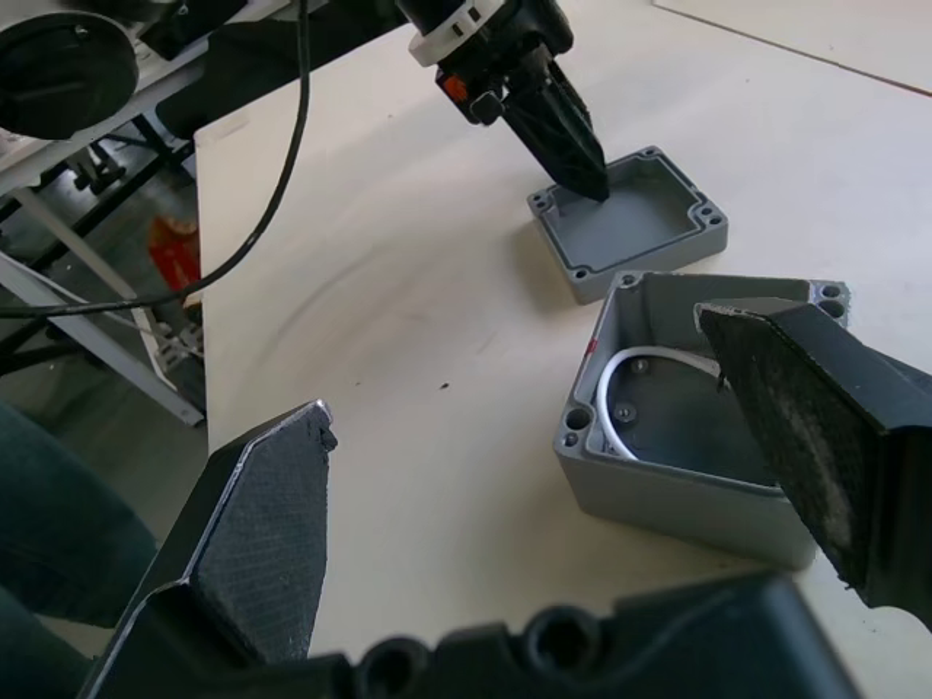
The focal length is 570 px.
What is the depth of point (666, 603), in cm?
4.9
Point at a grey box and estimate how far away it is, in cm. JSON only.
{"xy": [658, 224], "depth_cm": 27.5}
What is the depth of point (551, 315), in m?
0.260
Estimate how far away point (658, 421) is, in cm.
20.1
